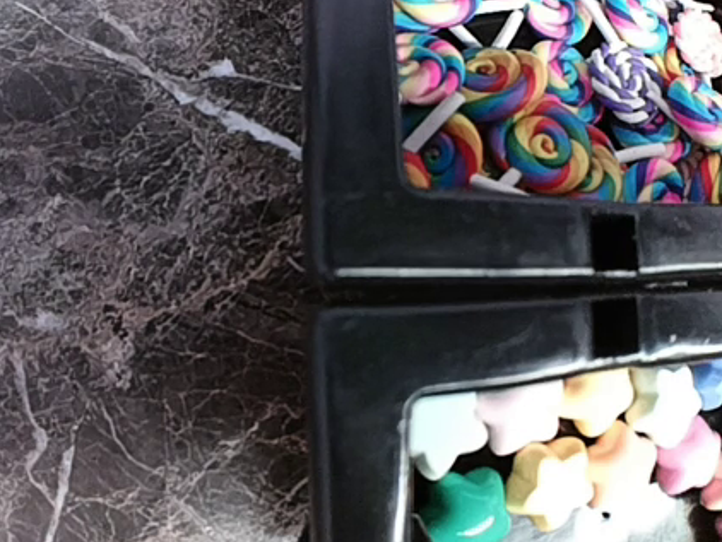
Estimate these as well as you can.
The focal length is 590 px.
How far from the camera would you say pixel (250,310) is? Around 183 mm.
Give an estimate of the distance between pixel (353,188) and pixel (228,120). Around 136 mm, point to point.
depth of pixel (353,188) The camera is 60 mm from pixel (353,188).
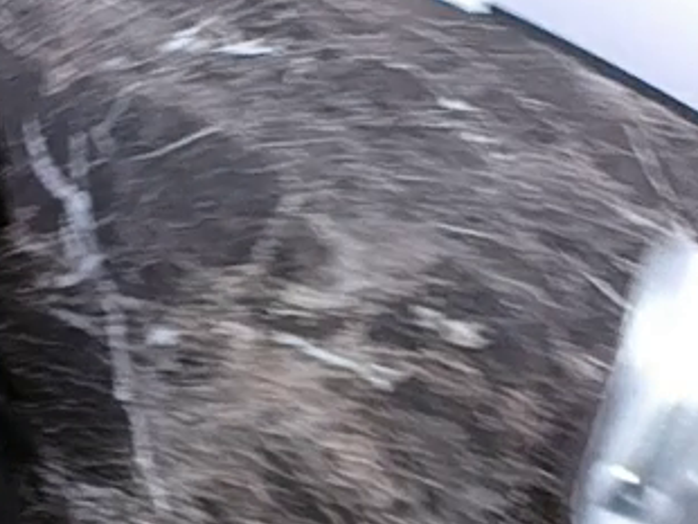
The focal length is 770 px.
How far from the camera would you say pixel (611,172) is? Around 337 mm.
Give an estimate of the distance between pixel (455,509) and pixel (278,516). Around 61 mm, point to point.
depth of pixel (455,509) The camera is 250 mm from pixel (455,509).
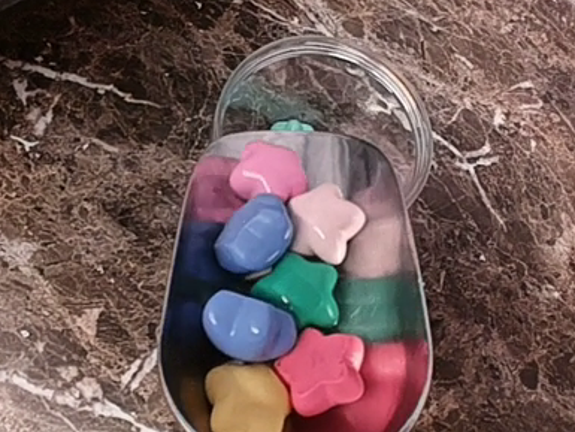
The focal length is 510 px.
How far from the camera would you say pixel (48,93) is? Around 274 mm.
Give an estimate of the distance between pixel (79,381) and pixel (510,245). Around 260 mm, point to point.
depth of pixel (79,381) The camera is 234 mm from pixel (79,381).
